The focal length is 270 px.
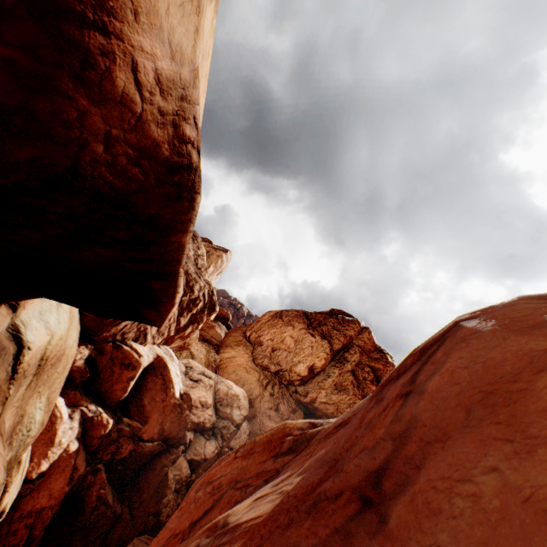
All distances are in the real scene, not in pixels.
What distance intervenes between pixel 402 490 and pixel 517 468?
1.10 metres

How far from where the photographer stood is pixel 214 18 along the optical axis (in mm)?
1641

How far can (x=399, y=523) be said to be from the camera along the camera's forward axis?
6.56 feet

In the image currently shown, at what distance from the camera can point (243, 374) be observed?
1505 inches

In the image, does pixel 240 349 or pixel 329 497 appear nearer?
pixel 329 497

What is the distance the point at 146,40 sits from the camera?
1048 mm

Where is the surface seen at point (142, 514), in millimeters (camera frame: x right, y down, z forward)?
(-8237, 15106, 17172)

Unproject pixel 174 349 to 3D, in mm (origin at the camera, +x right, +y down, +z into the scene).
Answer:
(-10450, 8098, 28953)

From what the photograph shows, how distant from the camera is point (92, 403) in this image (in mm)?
14570

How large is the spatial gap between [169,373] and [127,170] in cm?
1985

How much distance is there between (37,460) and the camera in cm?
1172

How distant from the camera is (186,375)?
29.5m

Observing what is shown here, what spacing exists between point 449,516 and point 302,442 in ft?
23.2

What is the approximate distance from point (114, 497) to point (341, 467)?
19.1 metres

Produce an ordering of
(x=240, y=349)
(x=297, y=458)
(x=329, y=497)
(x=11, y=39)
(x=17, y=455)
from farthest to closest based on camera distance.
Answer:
(x=240, y=349)
(x=297, y=458)
(x=17, y=455)
(x=329, y=497)
(x=11, y=39)

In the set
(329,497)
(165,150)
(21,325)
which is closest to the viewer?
(165,150)

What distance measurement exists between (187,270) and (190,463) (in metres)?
19.2

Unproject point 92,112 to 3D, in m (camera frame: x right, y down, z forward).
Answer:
(-0.69, -0.61, 1.04)

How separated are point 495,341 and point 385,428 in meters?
1.64

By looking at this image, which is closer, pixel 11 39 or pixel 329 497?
pixel 11 39

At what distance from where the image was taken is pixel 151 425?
16.4 meters

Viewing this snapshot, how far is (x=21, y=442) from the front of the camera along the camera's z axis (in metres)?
3.90

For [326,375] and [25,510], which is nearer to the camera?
[25,510]
